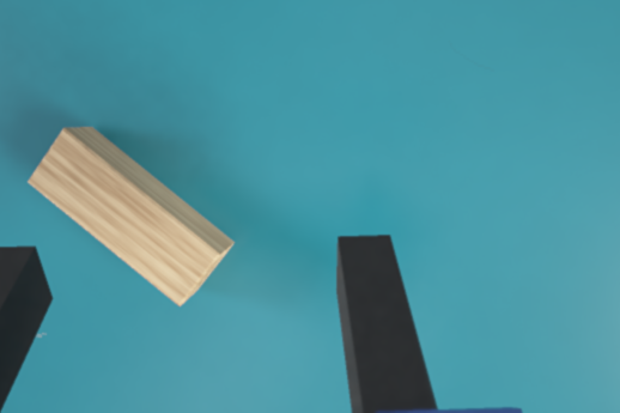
Question: Estimate the left/right move needed to align the gripper with the block. Report lengths in millimeters. Roughly is fine. Leave out the unit. Use signs: + is left.
Answer: 24

Question: How far should the hand move laterally to line up with point x=127, y=12, in millimeters? Roughly is fine. Leave out the unit. Use signs: + is left.
Answer: 27

Question: Quick sanity check: is point x=607, y=309 closer than 180 mm to the end effector tips? Yes or no?
Answer: Yes.

Question: Given the gripper's current pointing direction, how far ahead of the fingertips is point x=127, y=12, in millimeters? Roughly is fine. Leave out the unit.
Answer: 84

Question: Is the block still farther away than 80 mm along the line the tool tip is pointing? Yes or no?
Answer: No.

